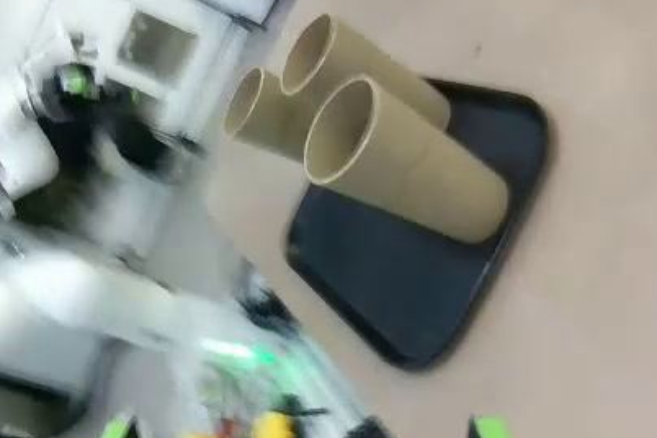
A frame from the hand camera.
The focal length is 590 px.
Does the tan cup at (371, 149) measure less than 40mm from side to side? Write 1 for yes and 0 for no.
0

Give the true size of the tan cup at (371, 149) along its longest axis.
About 168mm.

